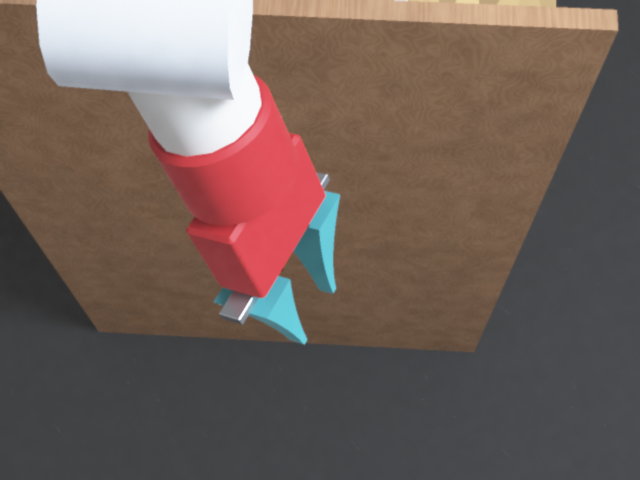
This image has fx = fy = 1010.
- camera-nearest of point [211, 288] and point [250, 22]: point [250, 22]
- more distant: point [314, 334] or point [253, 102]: point [314, 334]
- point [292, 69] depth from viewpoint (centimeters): 90.1
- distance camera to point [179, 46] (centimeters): 44.3
